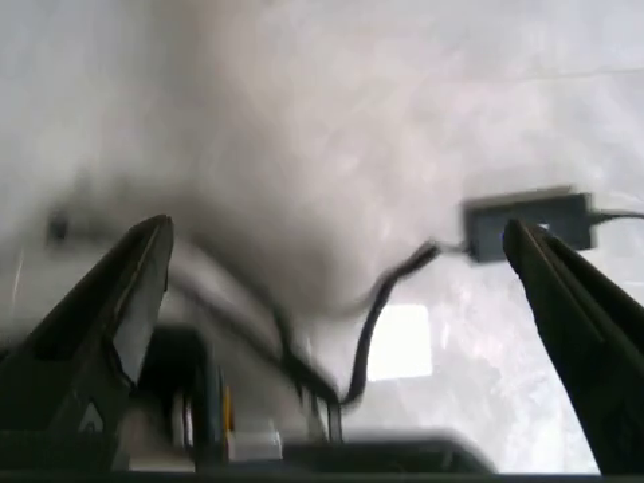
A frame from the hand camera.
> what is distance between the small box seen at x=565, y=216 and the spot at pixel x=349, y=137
39.0 cm
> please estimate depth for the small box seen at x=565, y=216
75.2 cm
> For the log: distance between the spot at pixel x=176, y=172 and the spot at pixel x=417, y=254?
45.4 cm
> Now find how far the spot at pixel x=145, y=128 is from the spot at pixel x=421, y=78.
49.5 cm
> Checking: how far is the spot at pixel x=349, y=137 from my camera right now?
77.1 cm
